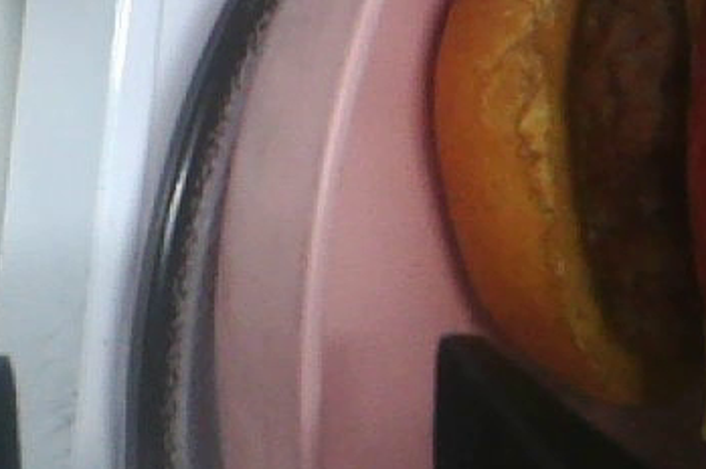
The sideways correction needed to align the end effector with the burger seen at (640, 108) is 0.065 metres to the right.
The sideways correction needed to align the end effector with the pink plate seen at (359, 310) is 0.025 metres to the right.
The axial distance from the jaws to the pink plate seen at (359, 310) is 0.050 metres.
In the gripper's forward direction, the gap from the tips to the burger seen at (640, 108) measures 0.045 metres.
